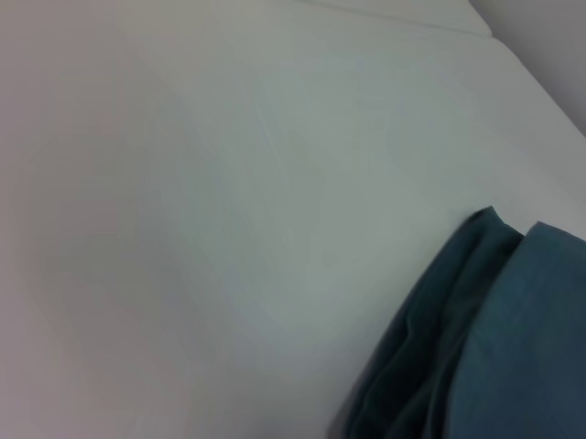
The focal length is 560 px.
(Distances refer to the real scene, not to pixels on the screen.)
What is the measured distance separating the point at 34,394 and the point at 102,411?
0.021 m

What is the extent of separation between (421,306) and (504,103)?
36.1 centimetres

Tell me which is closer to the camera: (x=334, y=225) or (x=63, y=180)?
(x=63, y=180)

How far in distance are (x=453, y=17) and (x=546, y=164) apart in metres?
0.221

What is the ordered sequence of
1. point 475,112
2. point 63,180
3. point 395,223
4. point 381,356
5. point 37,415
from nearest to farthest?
point 37,415 < point 63,180 < point 381,356 < point 395,223 < point 475,112

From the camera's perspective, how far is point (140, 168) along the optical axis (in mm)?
245

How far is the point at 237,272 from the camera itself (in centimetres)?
24.2

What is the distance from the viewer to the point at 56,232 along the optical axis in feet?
0.671

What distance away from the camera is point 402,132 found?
0.409 meters

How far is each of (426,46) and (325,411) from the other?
1.386ft

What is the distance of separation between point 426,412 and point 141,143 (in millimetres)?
176

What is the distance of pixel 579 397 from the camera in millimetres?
309

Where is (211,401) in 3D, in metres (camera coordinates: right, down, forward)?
(-0.027, 0.064, 0.200)

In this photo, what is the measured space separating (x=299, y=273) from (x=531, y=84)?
21.20 inches

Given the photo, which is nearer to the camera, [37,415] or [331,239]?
[37,415]

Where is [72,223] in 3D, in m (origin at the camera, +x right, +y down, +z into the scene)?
(-0.080, 0.000, 0.211)

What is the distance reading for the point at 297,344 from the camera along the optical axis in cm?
23.7

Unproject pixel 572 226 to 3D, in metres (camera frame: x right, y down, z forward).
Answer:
(0.246, 0.002, 0.486)

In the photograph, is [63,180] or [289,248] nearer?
[63,180]

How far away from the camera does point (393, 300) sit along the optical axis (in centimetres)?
29.0

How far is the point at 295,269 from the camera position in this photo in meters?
0.262

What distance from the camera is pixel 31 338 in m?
0.178

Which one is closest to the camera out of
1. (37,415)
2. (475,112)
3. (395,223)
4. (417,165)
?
(37,415)
